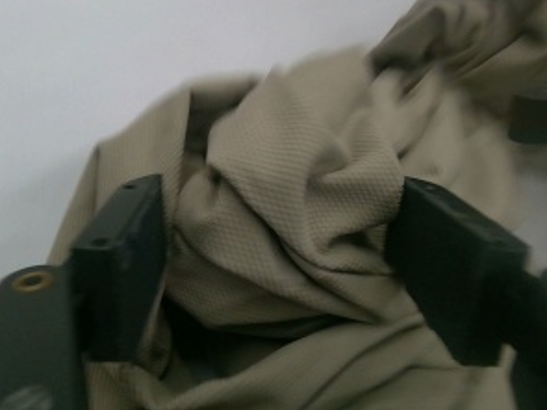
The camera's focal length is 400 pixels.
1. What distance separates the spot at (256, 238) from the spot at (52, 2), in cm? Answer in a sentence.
The spot at (256, 238) and the spot at (52, 2) sit about 22.9 cm from each other.
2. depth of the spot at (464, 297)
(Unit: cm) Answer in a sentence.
Measured from the camera, the spot at (464, 297) is 8.0 cm away.
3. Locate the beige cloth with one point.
(288, 188)
